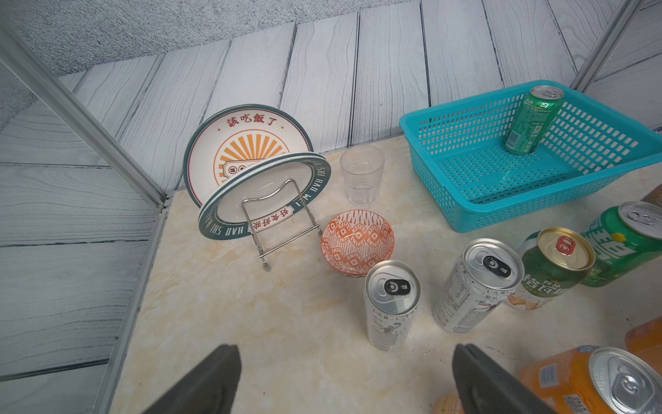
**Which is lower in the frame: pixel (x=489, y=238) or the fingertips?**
The fingertips.

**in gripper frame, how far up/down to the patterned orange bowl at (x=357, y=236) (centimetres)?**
12.2 cm down.

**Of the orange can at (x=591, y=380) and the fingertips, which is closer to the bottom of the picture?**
The orange can at (x=591, y=380).

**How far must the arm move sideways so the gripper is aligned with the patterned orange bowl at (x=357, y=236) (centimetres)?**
3.2 cm right.

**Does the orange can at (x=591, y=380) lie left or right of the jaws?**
Right.

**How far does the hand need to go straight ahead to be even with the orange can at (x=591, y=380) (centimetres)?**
5.1 cm.

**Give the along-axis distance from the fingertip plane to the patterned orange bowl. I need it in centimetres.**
28.8 cm.

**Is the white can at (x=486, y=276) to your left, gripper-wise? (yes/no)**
No.

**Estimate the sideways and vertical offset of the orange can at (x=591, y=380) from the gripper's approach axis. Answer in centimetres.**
20.9 cm right / 10.8 cm down.

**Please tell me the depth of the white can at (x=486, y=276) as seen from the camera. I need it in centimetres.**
22.0 cm.

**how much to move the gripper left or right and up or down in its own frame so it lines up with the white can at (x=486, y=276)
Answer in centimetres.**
14.0 cm right / 5.7 cm down.

